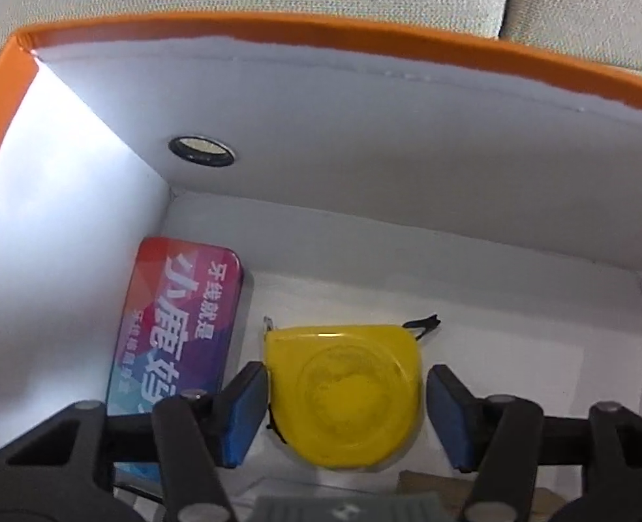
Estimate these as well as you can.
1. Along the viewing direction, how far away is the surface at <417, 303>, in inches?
Looks like 7.0 in.
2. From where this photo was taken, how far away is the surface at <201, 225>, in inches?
That's 7.8 in.
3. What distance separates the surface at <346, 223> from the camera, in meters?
Maybe 0.193 m.
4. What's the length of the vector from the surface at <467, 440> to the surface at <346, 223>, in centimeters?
Around 11.6 cm.
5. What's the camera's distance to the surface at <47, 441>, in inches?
Approximately 2.9 in.
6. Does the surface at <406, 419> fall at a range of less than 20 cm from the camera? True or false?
true
